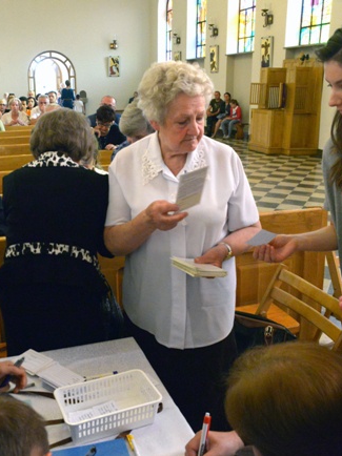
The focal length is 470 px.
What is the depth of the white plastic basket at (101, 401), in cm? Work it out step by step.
Endpoints: (63, 419), (160, 393)
Physical size ≈ 29.3 cm
Size in the image = √((160 - 63)² + (419 - 393)²) = 100 px
Distance from the camera = focal length · physical size / size in the image = 470 · 29.3 / 100 = 137.7 cm
